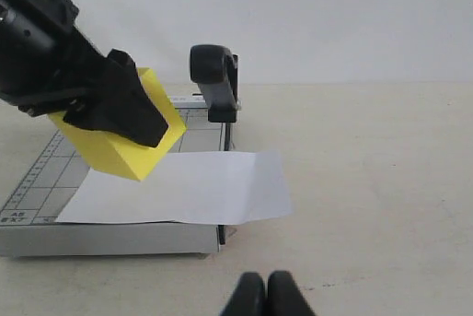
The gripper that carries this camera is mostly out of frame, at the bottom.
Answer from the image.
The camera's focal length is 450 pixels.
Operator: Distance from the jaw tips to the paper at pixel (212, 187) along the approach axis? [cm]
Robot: Roughly 27.0 centimetres.
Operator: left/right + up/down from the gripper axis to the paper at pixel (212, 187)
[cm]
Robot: The gripper should go 4.4 centimetres to the left and 6.8 centimetres down.
